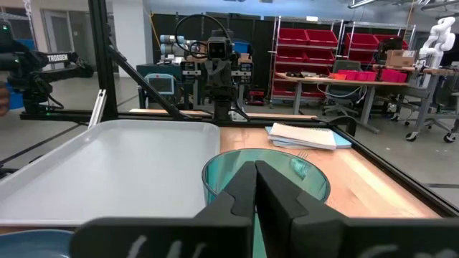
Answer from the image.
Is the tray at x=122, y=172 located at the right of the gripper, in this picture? no
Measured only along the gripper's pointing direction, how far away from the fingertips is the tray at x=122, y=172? The tray at x=122, y=172: 30.5 centimetres.
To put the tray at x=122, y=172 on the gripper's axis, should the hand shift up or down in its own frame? It's down in the gripper's frame.
